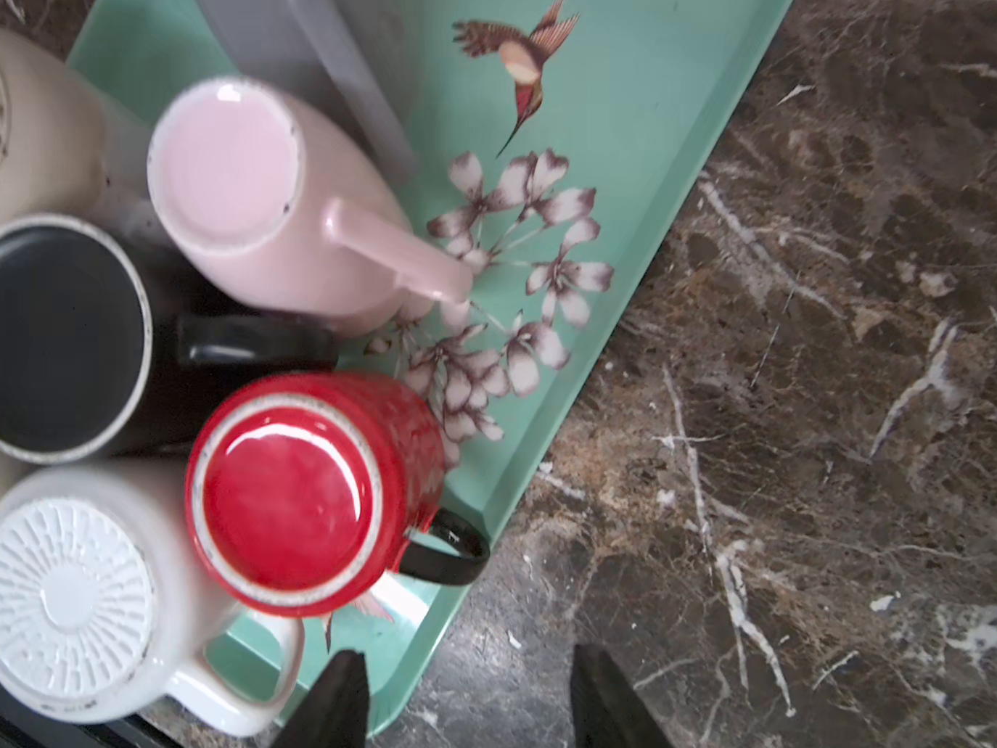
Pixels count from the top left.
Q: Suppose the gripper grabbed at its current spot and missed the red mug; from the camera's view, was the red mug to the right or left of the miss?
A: left
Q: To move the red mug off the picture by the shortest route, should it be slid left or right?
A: left
